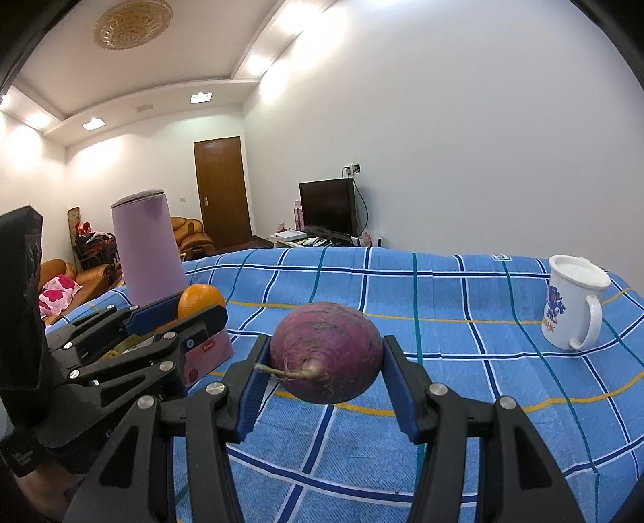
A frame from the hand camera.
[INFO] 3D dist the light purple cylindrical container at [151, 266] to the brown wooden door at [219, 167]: 424.3cm
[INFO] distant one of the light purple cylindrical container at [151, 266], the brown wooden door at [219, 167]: the brown wooden door
